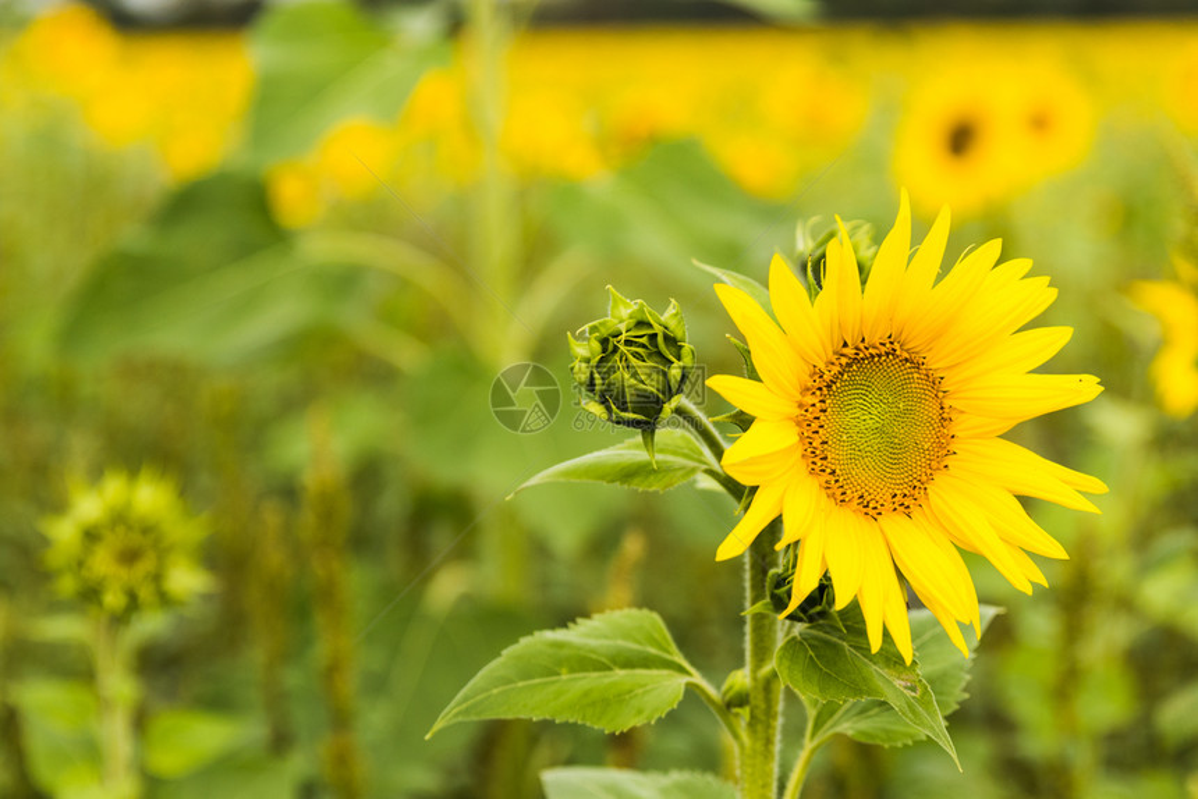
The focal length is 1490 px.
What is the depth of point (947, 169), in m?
1.313
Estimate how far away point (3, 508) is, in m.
0.995
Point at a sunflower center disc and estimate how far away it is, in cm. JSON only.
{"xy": [875, 428], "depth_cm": 43.8}
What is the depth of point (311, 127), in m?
0.776
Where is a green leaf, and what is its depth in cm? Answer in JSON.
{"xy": [208, 281], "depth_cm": 90.5}
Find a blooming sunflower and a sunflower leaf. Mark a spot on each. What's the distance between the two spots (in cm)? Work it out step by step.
Blooming sunflower: at (900, 426), depth ≈ 43.8 cm
Sunflower leaf: at (580, 675), depth ≈ 42.9 cm
Offset across the image ≈ 11.9 cm
Depth offset = 43.8 - 42.9 = 0.9 cm
Distance = √(offset across the image² + depth offset²) = √(11.9² + 0.9²) = 11.9 cm
